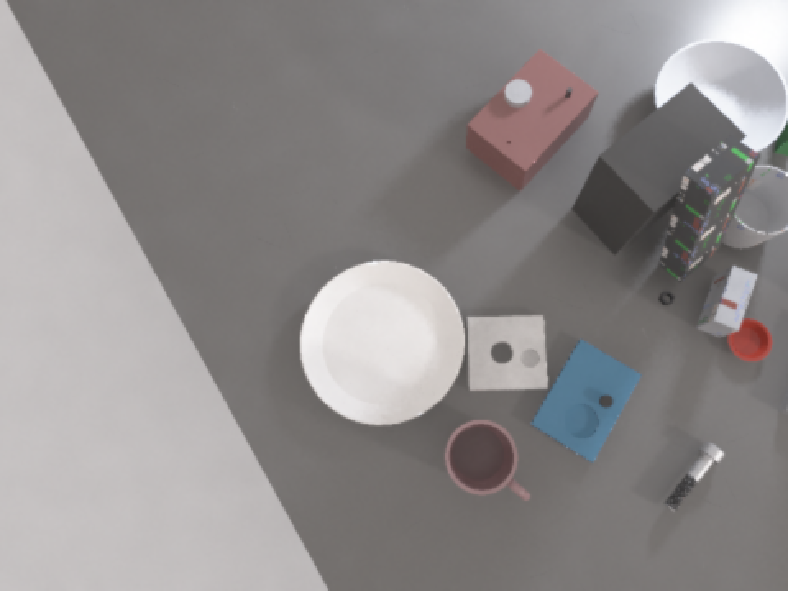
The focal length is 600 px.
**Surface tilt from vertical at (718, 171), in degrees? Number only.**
75

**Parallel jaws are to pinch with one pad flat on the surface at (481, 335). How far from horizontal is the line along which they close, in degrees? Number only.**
90

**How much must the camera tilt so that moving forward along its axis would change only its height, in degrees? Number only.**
14

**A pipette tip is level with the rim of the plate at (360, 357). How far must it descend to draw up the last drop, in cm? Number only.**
1.5

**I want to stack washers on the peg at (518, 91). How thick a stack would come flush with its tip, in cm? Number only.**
1.0

